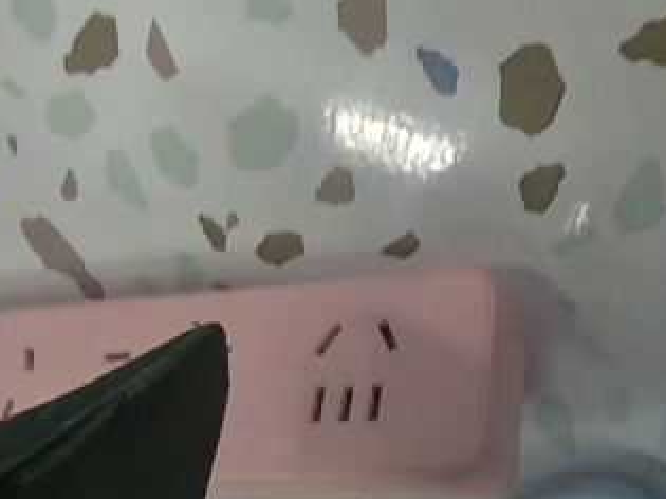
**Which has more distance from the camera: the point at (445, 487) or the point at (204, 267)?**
the point at (204, 267)

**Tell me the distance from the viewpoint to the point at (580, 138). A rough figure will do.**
approximately 169 mm

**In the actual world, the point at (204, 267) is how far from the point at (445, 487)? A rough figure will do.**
approximately 95 mm

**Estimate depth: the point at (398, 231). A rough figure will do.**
approximately 194 mm

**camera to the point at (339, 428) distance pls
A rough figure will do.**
approximately 165 mm

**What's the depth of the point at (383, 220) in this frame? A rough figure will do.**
approximately 195 mm

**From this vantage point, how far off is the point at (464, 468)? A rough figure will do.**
approximately 151 mm

